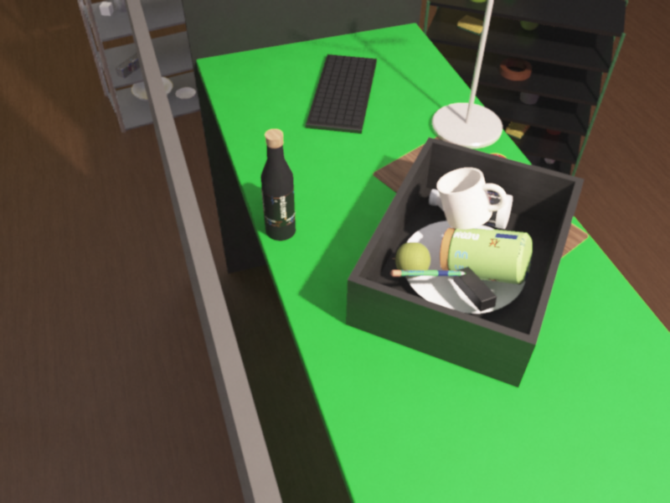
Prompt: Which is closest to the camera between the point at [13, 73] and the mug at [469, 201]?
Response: the mug at [469, 201]

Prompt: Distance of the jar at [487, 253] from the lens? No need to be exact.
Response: 112 cm

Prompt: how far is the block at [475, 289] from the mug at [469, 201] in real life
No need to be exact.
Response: 15 cm

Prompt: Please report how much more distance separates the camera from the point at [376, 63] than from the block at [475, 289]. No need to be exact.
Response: 58 cm

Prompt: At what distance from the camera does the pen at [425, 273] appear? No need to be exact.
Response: 108 cm

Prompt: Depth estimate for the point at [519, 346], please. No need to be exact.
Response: 99 cm

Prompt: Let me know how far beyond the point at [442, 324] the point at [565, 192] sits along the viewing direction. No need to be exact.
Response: 21 cm

